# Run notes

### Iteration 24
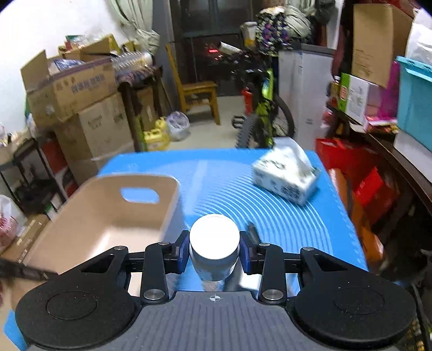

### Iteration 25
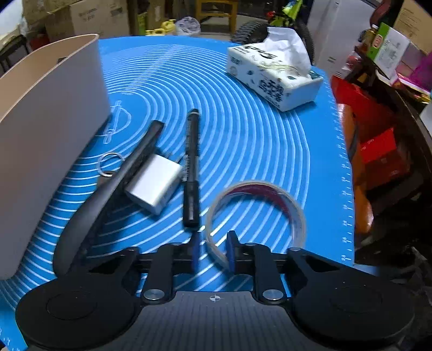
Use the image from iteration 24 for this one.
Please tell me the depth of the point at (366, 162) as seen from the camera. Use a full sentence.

The range from the camera to the point at (366, 162) is 808 millimeters.

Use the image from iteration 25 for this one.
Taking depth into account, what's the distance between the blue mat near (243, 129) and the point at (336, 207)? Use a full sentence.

A straight line from the blue mat near (243, 129) to the point at (336, 207) would be 144 millimeters long.

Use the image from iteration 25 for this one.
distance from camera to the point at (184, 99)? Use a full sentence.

The point at (184, 99) is at a depth of 262 millimeters.

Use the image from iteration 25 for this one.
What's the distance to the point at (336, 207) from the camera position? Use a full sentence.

Looking through the camera, the point at (336, 207) is about 194 millimeters away.

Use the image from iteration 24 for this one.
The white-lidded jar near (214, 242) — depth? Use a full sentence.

The distance between the camera and the white-lidded jar near (214, 242) comes out to 115 millimeters.

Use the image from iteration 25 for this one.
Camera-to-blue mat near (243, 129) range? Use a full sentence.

The z-distance from the camera to the blue mat near (243, 129) is 238 millimeters.

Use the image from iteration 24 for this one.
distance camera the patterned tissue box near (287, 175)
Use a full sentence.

The patterned tissue box near (287, 175) has a depth from the camera of 394 millimeters.

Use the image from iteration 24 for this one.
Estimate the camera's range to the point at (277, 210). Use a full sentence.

The photo places the point at (277, 210) at a depth of 396 millimeters.

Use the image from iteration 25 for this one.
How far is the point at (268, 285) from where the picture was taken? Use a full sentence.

The point at (268, 285) lies at roughly 63 millimeters from the camera.

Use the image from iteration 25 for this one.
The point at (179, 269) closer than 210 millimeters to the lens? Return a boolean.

True

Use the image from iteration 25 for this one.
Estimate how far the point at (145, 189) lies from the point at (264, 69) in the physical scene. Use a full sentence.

The estimated distance from the point at (145, 189) to the point at (264, 69) is 221 millimeters.

